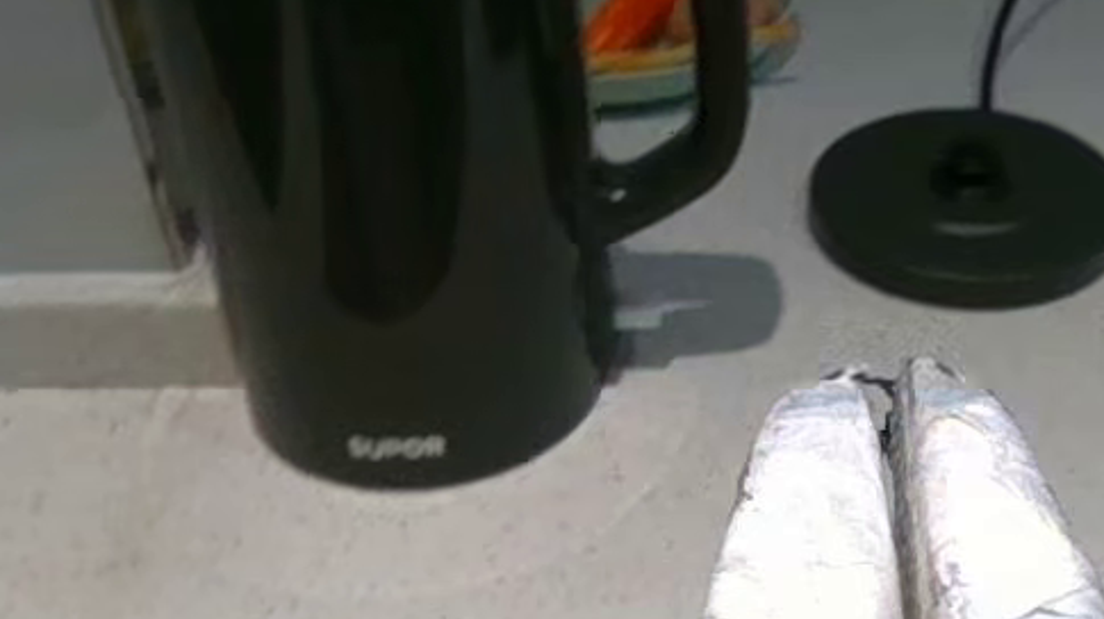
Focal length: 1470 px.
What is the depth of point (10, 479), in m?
0.534
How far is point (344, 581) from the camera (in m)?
0.500
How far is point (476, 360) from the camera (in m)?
0.507
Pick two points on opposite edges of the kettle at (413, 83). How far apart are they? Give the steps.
True size: about 19.1 cm
Endpoints: (164, 144), (746, 2)
Size in pixels = sqrt((746 - 164)^2 + (144 - 2)^2) = 599 px
